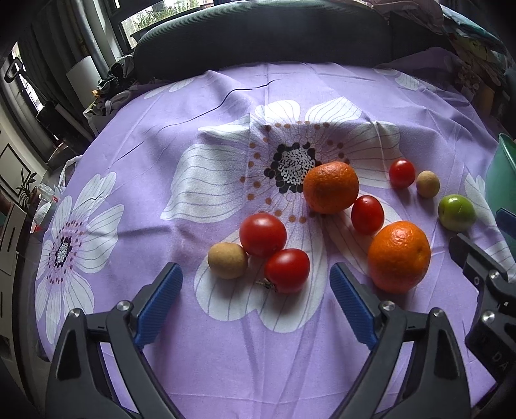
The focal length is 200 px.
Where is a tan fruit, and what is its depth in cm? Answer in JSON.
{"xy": [226, 258], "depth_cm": 11.9}
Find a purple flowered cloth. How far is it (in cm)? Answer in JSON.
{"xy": [167, 184], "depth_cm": 17.4}
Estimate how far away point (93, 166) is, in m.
0.248
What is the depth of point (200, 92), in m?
0.313
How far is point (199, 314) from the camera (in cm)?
11.3
